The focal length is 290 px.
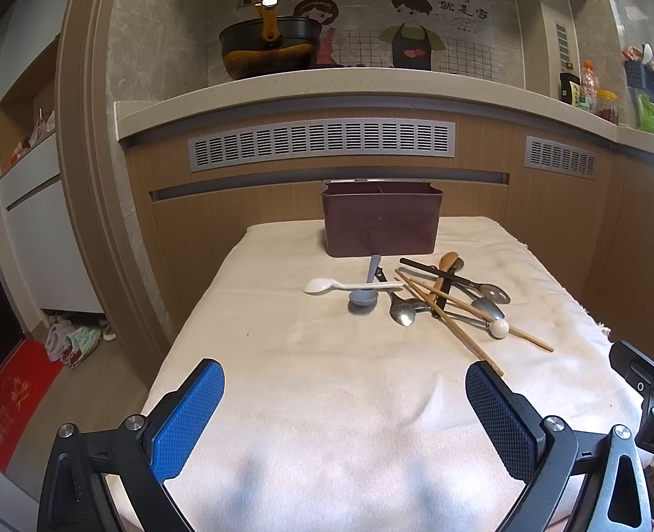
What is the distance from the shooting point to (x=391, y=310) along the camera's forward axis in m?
0.320

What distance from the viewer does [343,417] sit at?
0.205m

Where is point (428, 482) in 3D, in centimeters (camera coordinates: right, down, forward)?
(6.7, 14.7, 14.5)

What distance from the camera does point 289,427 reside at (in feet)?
0.651

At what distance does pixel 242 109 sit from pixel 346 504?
638mm

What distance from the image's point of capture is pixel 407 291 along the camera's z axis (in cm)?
35.5

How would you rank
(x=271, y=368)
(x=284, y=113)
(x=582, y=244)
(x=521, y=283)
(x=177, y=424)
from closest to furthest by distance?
1. (x=177, y=424)
2. (x=271, y=368)
3. (x=521, y=283)
4. (x=284, y=113)
5. (x=582, y=244)

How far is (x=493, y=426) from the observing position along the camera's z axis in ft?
0.246

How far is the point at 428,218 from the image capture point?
41.3 cm

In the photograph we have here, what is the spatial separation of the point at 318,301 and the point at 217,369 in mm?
247

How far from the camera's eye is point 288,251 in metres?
0.486

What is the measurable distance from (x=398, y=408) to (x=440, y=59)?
1.206 m

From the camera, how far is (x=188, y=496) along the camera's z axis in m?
0.137

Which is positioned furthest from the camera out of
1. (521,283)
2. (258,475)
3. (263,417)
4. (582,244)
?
(582,244)

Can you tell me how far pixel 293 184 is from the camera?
0.589m

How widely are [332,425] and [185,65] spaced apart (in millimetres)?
1130

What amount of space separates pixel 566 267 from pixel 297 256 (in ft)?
2.584

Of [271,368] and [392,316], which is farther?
[392,316]

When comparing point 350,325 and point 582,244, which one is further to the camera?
point 582,244

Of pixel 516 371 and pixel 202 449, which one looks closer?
pixel 202 449

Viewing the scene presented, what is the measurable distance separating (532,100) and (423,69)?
614 mm

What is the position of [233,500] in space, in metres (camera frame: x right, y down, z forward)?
(-0.068, 0.159, 0.140)

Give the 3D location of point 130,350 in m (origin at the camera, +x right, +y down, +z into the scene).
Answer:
(-0.595, 0.246, 0.686)
